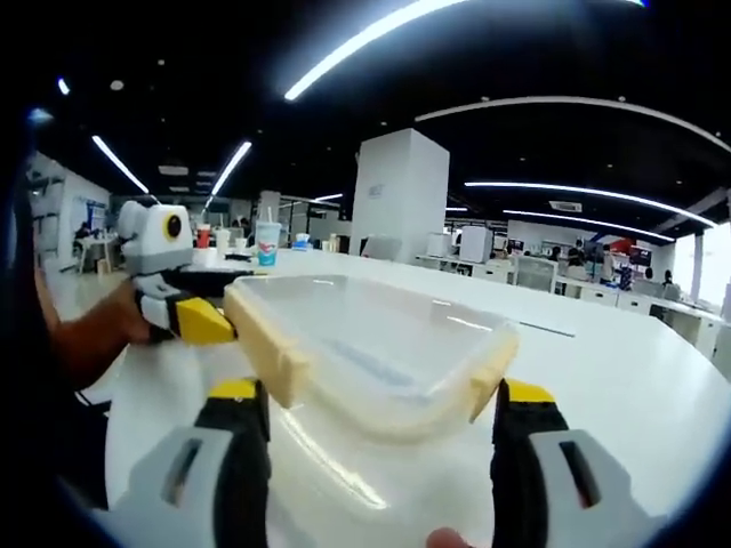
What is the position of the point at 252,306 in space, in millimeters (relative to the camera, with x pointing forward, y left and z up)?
(118, 68, -16)

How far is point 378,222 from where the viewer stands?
10.699 ft

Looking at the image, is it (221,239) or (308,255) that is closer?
(221,239)

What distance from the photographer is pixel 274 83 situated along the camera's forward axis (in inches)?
80.29

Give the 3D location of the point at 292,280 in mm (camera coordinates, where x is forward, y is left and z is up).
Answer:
(225, 83, -3)

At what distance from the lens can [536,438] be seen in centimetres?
5.2

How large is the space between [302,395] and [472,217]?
5900 millimetres

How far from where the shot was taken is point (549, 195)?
4.595m

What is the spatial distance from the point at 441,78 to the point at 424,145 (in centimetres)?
127.6

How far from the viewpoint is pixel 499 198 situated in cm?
508.8

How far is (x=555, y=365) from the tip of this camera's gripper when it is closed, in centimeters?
23.9

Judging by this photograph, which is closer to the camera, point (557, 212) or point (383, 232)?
point (383, 232)

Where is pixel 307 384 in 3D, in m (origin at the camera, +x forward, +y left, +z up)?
(0.079, 0.025, -0.039)

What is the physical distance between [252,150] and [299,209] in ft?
5.962

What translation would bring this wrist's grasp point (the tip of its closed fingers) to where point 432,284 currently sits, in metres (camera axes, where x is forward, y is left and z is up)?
(0.630, -0.162, 0.031)

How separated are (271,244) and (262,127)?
3672 mm

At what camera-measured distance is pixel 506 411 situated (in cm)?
7.3

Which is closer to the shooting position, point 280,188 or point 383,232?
point 383,232

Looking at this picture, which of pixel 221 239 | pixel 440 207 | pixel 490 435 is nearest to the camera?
pixel 490 435

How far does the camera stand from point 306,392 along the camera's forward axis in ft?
0.258

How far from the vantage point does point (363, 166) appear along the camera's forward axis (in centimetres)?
347.7

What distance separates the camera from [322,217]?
514.7cm

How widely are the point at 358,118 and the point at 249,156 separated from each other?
2.749 metres

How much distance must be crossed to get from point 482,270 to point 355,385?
2537 mm

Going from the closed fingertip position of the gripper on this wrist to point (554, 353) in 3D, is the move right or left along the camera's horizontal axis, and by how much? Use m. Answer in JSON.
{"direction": "right", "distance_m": 0.238}

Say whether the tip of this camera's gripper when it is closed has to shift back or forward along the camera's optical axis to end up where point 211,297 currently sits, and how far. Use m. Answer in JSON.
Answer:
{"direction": "forward", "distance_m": 0.088}

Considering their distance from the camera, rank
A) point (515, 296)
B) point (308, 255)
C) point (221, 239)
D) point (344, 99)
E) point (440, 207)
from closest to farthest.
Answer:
1. point (515, 296)
2. point (221, 239)
3. point (308, 255)
4. point (344, 99)
5. point (440, 207)
